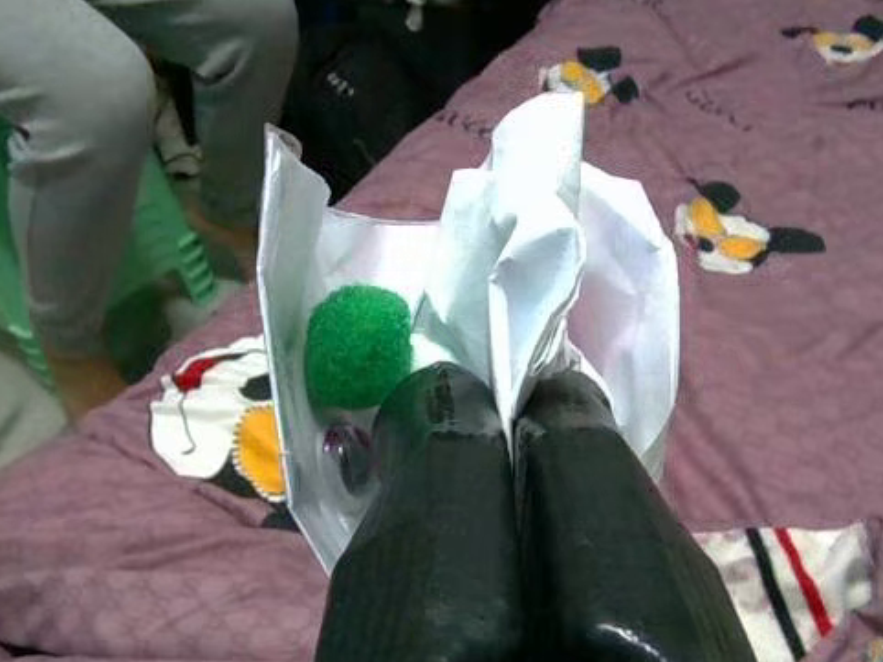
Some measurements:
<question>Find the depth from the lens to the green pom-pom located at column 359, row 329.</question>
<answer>10 centimeters.</answer>
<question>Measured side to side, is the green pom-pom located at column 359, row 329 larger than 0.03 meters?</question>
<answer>No.</answer>
